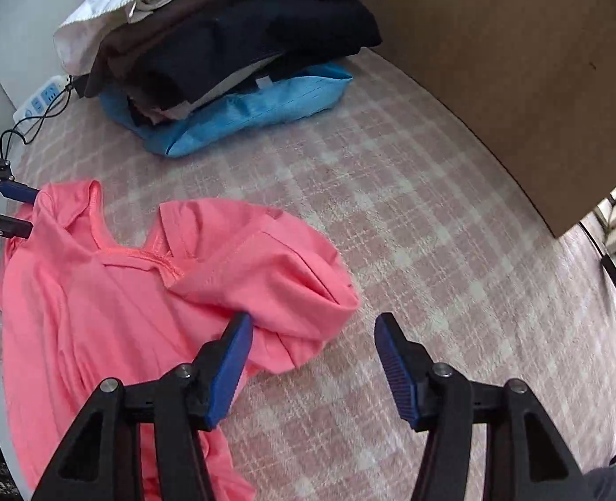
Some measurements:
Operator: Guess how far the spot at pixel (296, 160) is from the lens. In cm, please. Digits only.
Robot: 21.0
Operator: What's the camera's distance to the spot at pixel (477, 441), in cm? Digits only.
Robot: 12.3
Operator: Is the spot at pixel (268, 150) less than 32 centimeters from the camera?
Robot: Yes
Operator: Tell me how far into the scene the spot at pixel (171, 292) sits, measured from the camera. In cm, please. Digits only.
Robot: 14.2
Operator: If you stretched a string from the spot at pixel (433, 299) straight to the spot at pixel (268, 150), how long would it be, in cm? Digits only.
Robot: 17.0
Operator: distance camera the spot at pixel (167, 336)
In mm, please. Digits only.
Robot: 137
